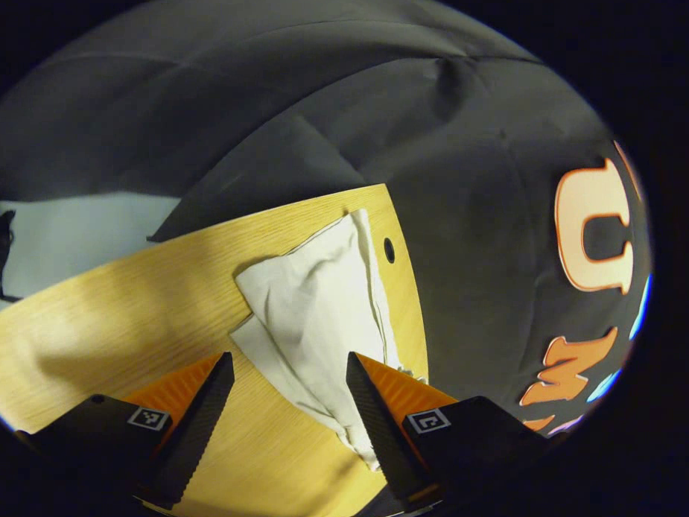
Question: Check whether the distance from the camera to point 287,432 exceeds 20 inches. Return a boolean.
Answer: false

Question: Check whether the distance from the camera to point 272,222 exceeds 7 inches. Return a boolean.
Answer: true

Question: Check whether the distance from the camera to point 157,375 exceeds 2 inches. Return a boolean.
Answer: true

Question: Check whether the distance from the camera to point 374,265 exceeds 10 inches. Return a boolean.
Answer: true

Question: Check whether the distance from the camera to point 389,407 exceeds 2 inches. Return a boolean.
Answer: true

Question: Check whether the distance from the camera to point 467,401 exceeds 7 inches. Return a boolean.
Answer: false

